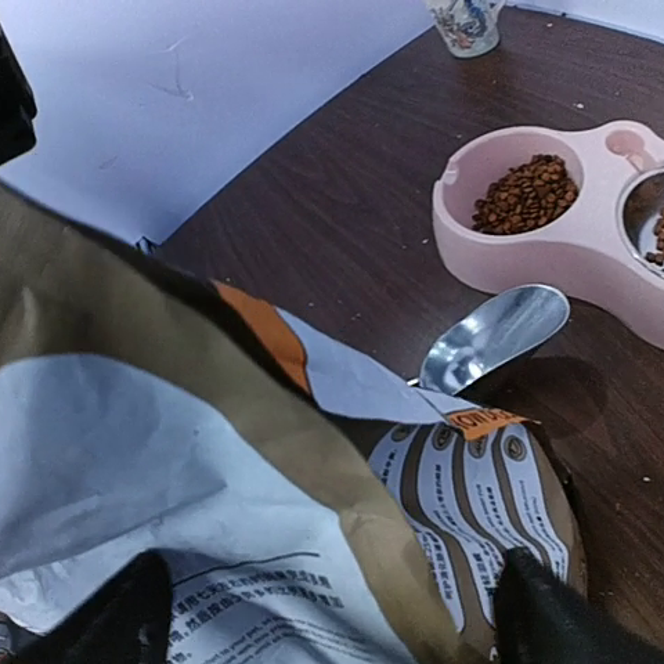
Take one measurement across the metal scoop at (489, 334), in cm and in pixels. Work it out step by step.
Physical size ≈ 4.3 cm
Endpoints: (474, 308), (506, 364)
Size in pixels = √((506 − 474)² + (364 − 308)²) = 64 px
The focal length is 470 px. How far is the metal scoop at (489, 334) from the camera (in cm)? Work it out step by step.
Depth = focal length × physical size / size in pixels = 470 × 4.3 / 64 = 31.6 cm
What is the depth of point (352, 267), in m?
0.459
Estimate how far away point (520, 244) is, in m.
0.314
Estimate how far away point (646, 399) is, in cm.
25.9
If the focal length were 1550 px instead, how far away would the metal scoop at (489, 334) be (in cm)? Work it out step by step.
Depth = focal length × physical size / size in pixels = 1550 × 4.3 / 64 = 104.1 cm
